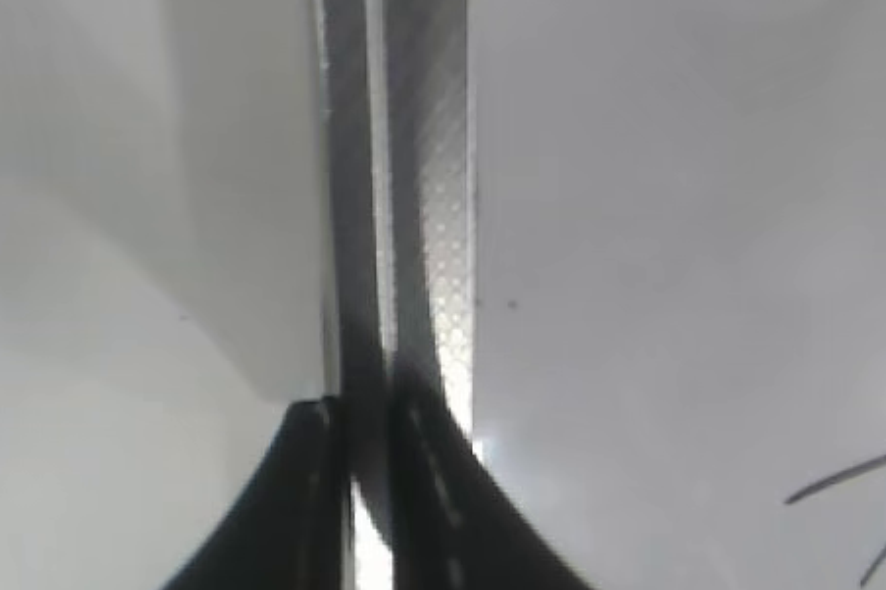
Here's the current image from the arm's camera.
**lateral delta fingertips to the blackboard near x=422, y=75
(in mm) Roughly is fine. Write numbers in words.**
Five millimetres to the right

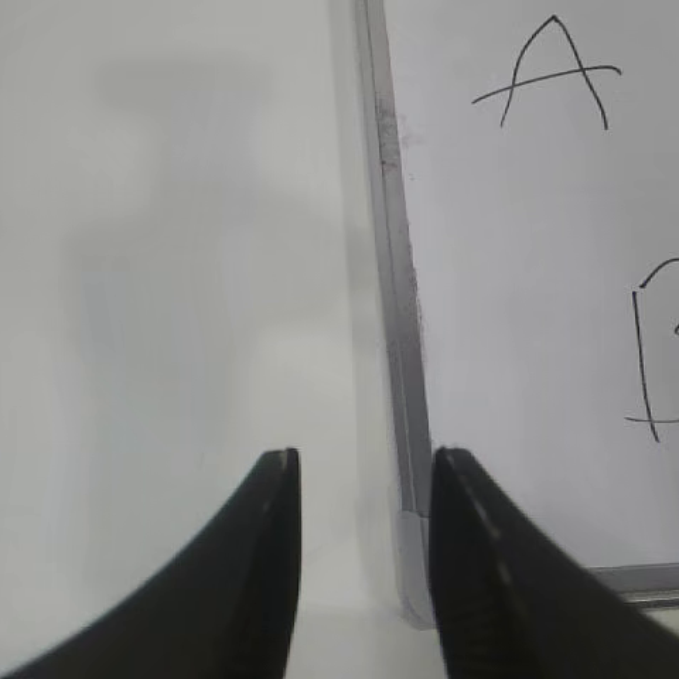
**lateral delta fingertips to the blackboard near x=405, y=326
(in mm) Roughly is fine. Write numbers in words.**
Twenty-six millimetres to the right

